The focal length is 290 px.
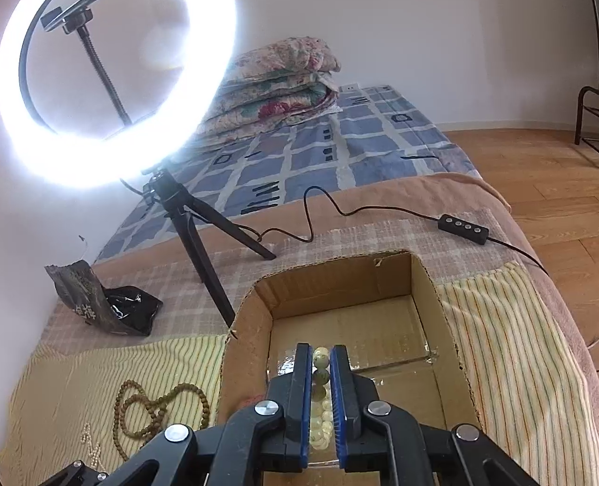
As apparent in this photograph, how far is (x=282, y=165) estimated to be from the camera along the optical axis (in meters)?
0.723

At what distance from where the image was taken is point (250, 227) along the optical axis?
492 mm

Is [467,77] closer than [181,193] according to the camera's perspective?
No

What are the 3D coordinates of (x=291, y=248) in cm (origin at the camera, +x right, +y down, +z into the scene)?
(-1.1, 0.8, 41.6)

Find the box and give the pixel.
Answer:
[426,291]

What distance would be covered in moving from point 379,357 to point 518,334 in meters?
0.138

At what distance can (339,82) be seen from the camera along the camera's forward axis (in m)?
1.315

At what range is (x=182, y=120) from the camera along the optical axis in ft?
0.730

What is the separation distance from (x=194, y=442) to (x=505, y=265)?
33.3 cm

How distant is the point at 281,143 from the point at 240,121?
0.816ft

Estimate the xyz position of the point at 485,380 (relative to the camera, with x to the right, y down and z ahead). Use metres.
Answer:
(0.157, 0.112, 0.187)

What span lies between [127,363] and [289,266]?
0.274 meters

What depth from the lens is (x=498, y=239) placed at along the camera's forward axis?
0.304m

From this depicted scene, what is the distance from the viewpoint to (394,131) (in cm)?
71.5

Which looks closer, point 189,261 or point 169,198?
point 169,198

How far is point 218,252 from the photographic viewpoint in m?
0.467

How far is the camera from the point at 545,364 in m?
0.170

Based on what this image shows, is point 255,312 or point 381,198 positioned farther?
point 381,198
